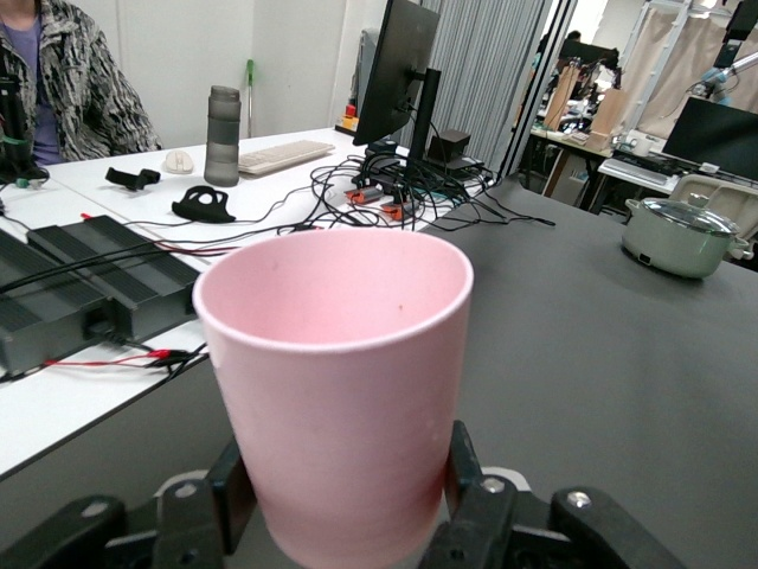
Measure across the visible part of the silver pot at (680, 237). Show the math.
Actual span: about 20.0 cm
Opposite edges: (684, 202), (689, 277)
Span in the image = sqrt((689 - 684)^2 + (277 - 202)^2) = 75 px
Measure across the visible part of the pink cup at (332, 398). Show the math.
Actual span: about 5.2 cm
Opposite edges: (224, 398), (455, 398)
Span in the image = 455 - 224 = 231 px
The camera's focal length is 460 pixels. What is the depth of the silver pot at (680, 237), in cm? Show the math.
Depth = focal length * actual span / span in the image = 460 * 20.0 / 75 = 122.7 cm
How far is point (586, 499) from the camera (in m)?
0.10
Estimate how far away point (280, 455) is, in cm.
9.8
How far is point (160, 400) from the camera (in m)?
0.51
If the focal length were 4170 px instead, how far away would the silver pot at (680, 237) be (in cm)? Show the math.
Depth = focal length * actual span / span in the image = 4170 * 20.0 / 75 = 1112.0 cm
